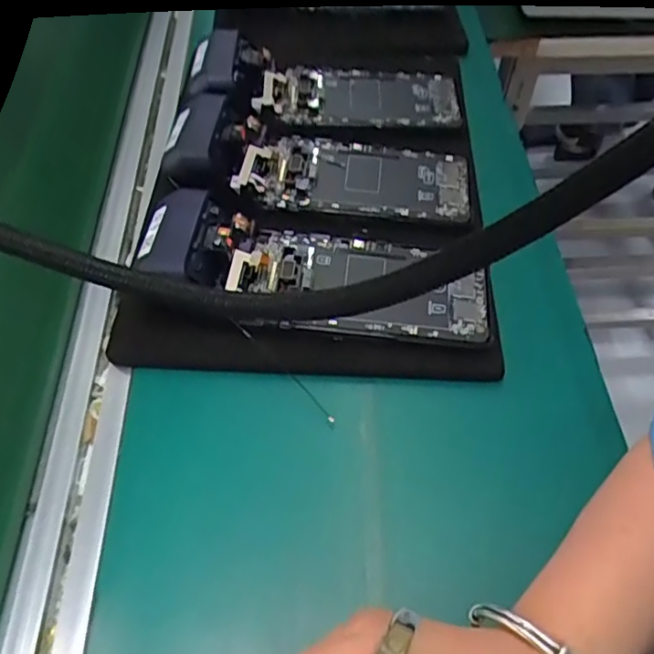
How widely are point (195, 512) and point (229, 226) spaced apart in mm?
181

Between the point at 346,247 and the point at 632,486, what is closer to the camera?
the point at 632,486

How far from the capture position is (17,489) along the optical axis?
356mm

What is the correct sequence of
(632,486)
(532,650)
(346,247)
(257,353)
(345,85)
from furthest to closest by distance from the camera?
(345,85) → (346,247) → (257,353) → (632,486) → (532,650)

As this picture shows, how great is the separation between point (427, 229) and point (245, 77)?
205 millimetres

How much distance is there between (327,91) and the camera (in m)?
0.56

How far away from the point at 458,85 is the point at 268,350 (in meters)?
0.38

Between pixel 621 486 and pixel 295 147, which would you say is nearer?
pixel 621 486

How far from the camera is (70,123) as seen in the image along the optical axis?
58.4 cm

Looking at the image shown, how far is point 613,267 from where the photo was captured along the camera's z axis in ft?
3.47

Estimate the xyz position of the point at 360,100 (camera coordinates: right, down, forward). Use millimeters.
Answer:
(30, -206, 560)

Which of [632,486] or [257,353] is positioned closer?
[632,486]

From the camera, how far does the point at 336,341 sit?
0.39 m

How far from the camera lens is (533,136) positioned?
155.5 centimetres

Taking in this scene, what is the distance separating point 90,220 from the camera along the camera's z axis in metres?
0.49

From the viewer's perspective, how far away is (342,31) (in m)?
0.70

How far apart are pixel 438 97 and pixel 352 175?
0.15 metres

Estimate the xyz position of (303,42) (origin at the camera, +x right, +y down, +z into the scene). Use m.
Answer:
(-0.028, -0.338, 0.730)

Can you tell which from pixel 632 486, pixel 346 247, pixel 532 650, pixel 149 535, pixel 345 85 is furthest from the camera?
pixel 345 85

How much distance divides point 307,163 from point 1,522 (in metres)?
0.32

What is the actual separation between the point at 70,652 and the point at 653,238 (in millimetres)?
1300

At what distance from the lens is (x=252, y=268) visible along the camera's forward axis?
405 mm

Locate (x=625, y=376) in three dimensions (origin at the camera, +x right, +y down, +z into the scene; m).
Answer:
(0.659, 0.110, 1.360)
